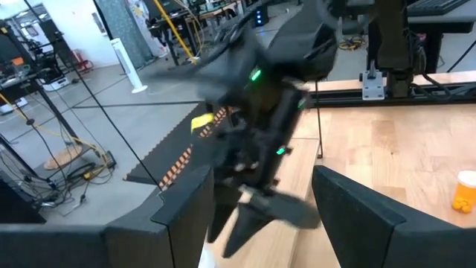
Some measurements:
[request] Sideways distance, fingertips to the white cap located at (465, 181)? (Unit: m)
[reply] right: 0.294m
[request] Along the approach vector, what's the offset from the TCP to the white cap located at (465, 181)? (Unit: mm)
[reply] about 187mm
